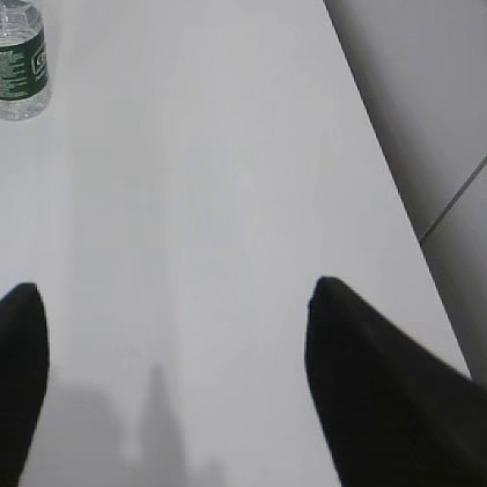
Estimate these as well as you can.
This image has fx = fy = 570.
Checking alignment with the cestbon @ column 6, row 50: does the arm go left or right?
left

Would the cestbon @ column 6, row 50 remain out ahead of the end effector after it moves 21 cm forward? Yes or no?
Yes.

